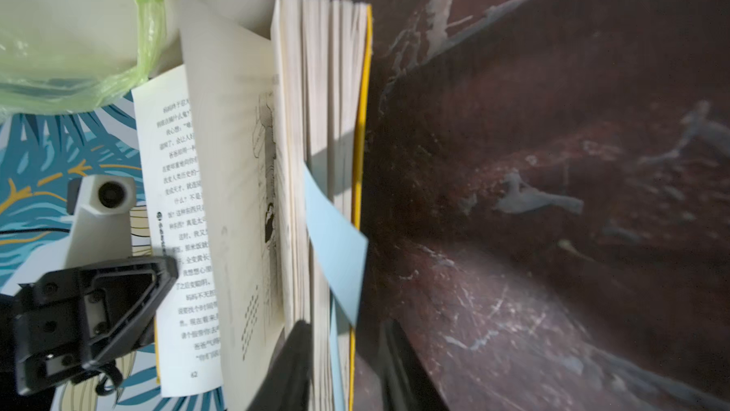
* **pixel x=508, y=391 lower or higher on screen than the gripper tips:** lower
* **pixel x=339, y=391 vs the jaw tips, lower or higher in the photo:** lower
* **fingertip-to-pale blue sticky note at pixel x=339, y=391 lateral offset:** 3 mm left
